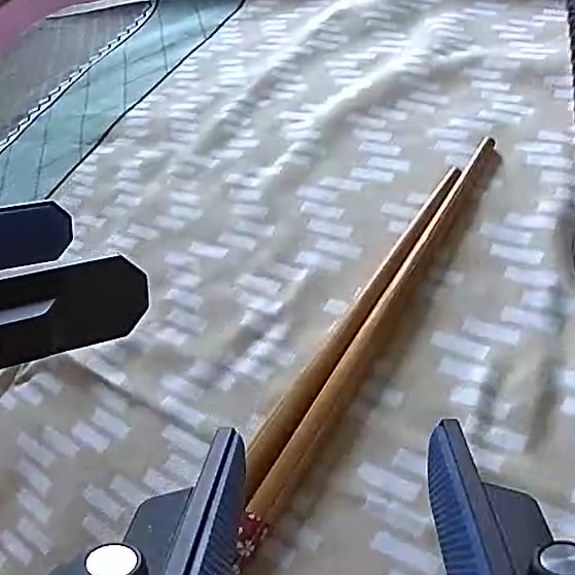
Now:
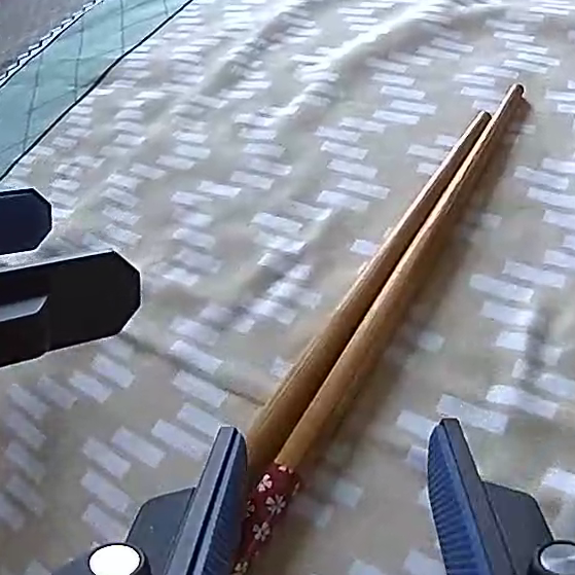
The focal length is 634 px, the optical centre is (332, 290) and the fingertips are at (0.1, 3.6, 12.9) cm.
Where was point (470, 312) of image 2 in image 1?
[429, 369]
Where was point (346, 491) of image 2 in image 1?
[308, 537]
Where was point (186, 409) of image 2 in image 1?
[173, 460]
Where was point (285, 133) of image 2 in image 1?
[269, 193]
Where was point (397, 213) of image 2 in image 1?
[368, 272]
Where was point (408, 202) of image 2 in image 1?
[379, 260]
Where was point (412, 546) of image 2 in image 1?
out of view
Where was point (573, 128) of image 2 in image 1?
[540, 180]
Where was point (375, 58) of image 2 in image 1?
[356, 113]
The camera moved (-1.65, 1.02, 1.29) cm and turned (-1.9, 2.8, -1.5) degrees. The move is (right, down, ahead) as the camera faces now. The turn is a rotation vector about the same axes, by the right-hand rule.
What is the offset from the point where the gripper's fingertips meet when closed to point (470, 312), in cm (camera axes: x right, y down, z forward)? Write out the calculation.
Match in image 1: (429, 369)
Lens distortion: small
Without the rotation = (429, 369) rotated by (1.9, -2.8, 1.5) degrees = (395, 349)
Shift in x = 395 - 470 = -75 px
Pixels from centre = 395 - 332 = 63 px
Depth = (focal length · move right - pixels from centre · move ahead) / shift = (634 · (-1.65) - 63 · 1.29) / (-75) = (-1046.1 - 81.27) / (-75) = -1127.37 / (-75) = 15.0 cm
Right of the camera = (x - centre x) · depth / focal length = (470 - 332) · 15.0 / 634 = 3.3 cm
Down from the camera = (y - centre y) · depth / focal length = (312 - 290) · 15.0 / 634 = 0.5 cm
From the fingertips = (right, down, depth) - fingertips = (3.3, 0.5, 15.0) - (0.1, 3.6, 12.9) = (3.2, -3.1, 2.1) cm
Would the fingertips close on that exact spot? no
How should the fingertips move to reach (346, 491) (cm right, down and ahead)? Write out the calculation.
Match in image 1: (308, 537)
Lens distortion: large, but it has little effect on this depth
Without the rotation = (308, 537) rotated by (1.9, -2.8, 1.5) degrees = (271, 513)
Shift in x = 271 - 346 = -75 px
Pixels from centre = 271 - 332 = -61 px
Depth = (focal length · move right - pixels from centre · move ahead) / shift = (634 · (-1.65) - (-61) · 1.29) / (-75) = (-1046.1 - (-78.69)) / (-75) = -967.41 / (-75) = 12.9 cm
Right of the camera = (x - centre x) · depth / focal length = (346 - 332) · 12.9 / 634 = 0.3 cm
Down from the camera = (y - centre y) · depth / focal length = (491 - 290) · 12.9 / 634 = 4.1 cm
From the fingertips = (right, down, depth) - fingertips = (0.3, 4.1, 12.9) - (0.1, 3.6, 12.9) = (0.2, 0.5, 0.0) cm
Would the fingertips close on that exact spot? yes
